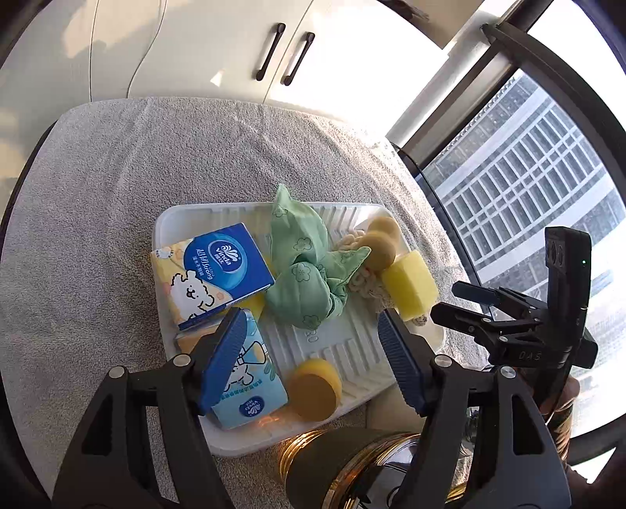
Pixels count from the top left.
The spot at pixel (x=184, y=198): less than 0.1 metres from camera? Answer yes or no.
No.
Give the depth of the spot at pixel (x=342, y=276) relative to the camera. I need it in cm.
Around 19.8 centimetres.
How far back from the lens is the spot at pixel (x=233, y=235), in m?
Around 0.164 metres.
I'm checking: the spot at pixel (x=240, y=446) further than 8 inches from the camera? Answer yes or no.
No.
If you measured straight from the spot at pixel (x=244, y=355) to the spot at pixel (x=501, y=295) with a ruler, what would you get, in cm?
Around 24.8 centimetres.
